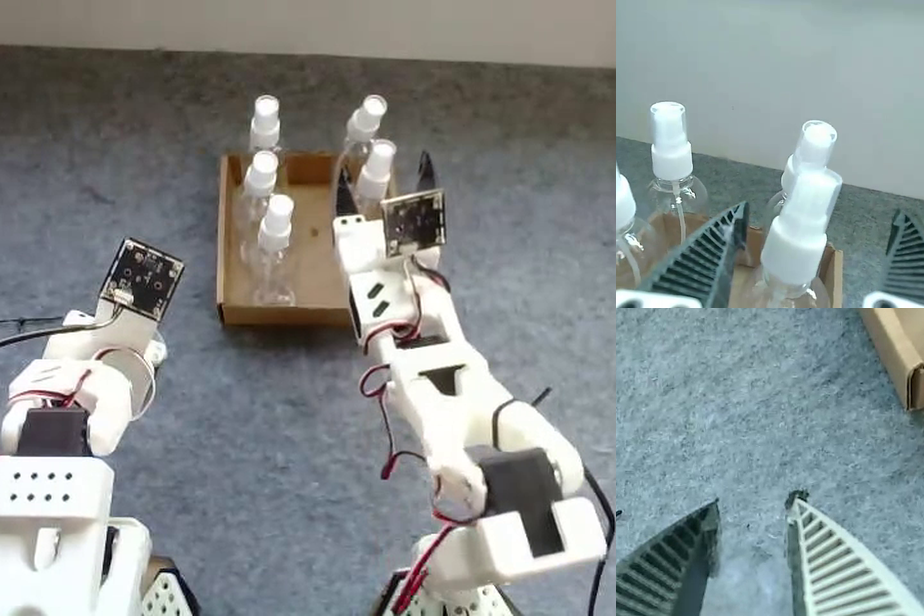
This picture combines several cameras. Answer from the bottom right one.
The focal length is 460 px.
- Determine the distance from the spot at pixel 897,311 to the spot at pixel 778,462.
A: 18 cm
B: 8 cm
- B
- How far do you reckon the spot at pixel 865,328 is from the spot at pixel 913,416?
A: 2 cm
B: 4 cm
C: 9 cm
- B
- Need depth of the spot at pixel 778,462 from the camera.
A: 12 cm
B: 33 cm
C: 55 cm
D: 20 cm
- D
